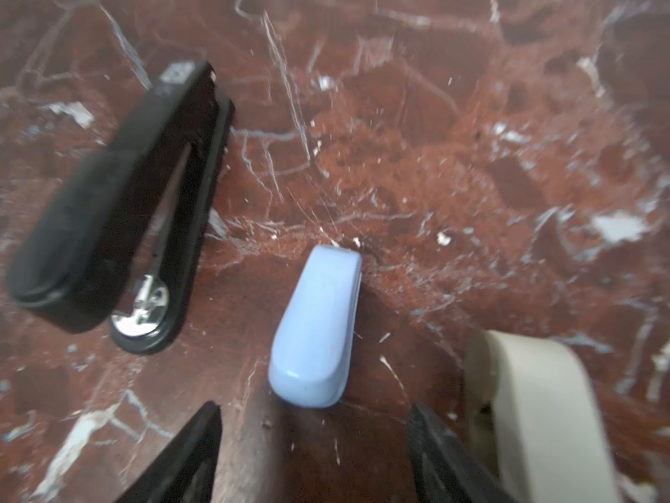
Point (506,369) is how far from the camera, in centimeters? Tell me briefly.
The distance from the camera to point (506,369) is 10 cm.
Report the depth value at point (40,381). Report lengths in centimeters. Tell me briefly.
From the lens, point (40,381) is about 13 cm away.
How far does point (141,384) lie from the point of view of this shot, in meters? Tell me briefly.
The estimated depth of point (141,384) from the camera is 0.13 m.
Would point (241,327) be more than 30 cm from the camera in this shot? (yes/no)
No
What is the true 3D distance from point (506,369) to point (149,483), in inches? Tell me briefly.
Going straight from point (506,369) to point (149,483) covers 4 in.
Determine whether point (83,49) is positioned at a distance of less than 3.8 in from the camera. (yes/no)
No
